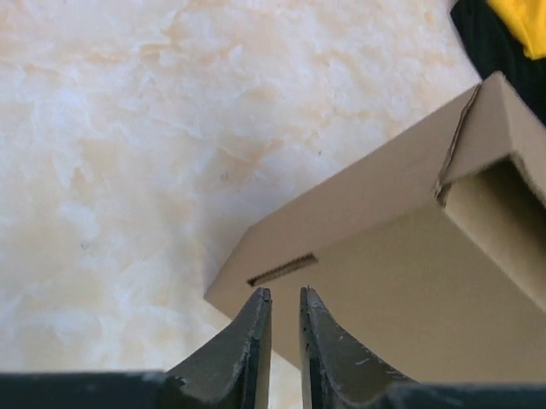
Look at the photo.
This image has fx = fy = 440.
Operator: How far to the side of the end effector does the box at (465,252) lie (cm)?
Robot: 5.2 cm to the right
